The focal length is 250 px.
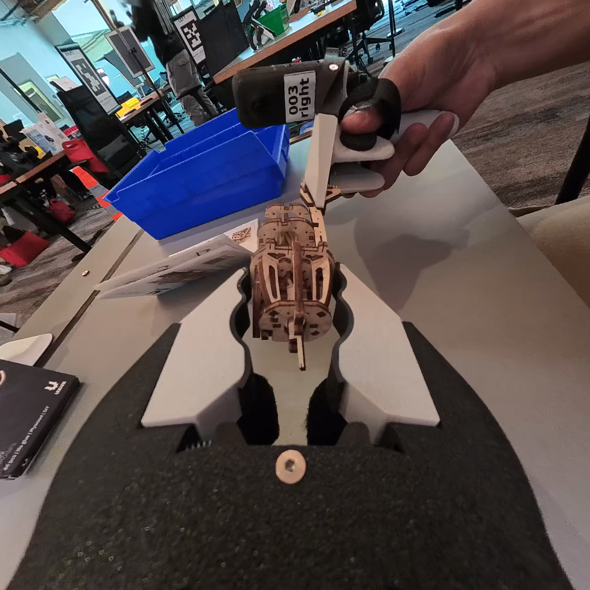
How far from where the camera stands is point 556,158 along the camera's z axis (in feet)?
3.548

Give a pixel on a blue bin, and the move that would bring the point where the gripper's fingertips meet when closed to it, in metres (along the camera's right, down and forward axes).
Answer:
[204,182], offset (-0.139, -0.159, 0.228)

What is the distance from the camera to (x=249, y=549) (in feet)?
0.131

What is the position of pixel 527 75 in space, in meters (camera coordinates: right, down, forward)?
(0.187, -0.177, 0.199)

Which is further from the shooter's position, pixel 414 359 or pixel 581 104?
pixel 581 104

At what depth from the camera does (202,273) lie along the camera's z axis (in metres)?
0.315

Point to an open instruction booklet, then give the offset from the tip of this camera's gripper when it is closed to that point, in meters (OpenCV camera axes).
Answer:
(178,271), offset (-0.120, -0.010, 0.104)

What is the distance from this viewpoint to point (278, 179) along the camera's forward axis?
379 millimetres

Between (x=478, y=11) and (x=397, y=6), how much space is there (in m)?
6.869

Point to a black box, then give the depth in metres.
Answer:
(29, 415), 0.246 metres

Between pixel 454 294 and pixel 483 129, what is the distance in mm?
1819

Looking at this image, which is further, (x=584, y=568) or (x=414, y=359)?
(x=584, y=568)

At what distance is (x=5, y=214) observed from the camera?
348.4 centimetres

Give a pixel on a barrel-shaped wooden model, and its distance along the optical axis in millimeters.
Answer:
[292, 296], 113 millimeters

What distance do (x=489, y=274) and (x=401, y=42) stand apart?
4578mm

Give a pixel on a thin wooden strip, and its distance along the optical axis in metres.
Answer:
(319, 223), 0.142 metres

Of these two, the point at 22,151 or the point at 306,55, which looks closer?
the point at 306,55

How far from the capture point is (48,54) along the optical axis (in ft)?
14.964

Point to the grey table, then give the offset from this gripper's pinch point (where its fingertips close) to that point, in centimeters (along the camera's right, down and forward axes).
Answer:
[447, 287], offset (12.2, 0.8, 4.6)

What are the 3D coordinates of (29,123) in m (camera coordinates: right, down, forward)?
(-5.221, -3.365, 4.871)

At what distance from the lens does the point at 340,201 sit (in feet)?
1.089

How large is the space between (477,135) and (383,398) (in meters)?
1.913

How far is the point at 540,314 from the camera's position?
16.2 cm
